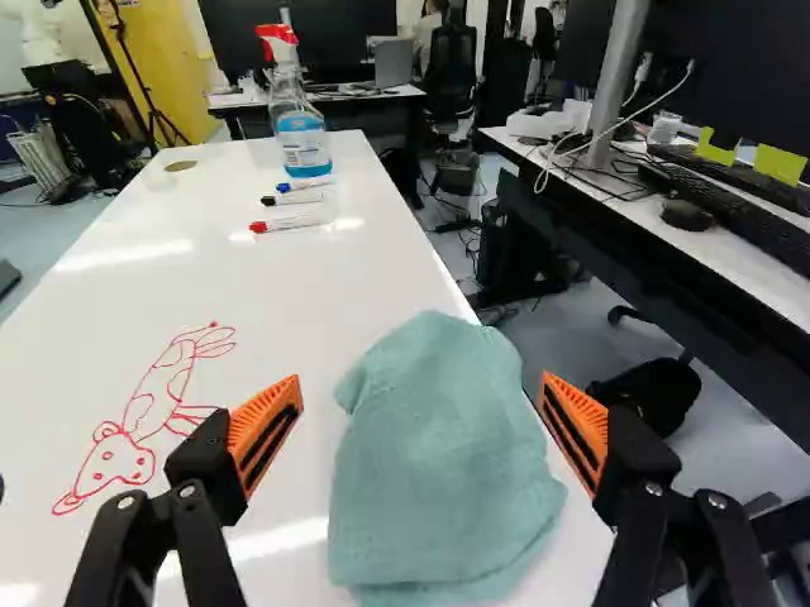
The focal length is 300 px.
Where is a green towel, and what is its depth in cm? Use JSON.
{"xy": [446, 506], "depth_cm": 17.8}
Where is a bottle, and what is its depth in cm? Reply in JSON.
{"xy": [299, 125], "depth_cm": 63.9}
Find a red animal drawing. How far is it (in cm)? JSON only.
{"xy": [156, 410], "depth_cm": 28.5}
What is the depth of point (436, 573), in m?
0.174
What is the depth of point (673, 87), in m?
0.519
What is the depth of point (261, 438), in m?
0.138
